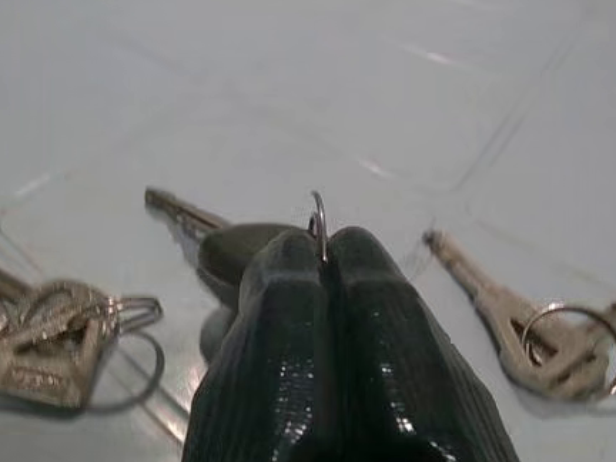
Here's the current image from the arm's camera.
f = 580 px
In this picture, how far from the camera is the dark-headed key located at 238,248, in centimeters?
14.3 centimeters
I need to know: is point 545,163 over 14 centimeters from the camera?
yes
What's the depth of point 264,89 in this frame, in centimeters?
23.1 centimeters
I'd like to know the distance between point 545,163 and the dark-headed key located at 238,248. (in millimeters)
120 millimeters
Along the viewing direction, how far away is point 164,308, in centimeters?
13.4 centimeters
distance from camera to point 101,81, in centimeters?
22.2 centimeters
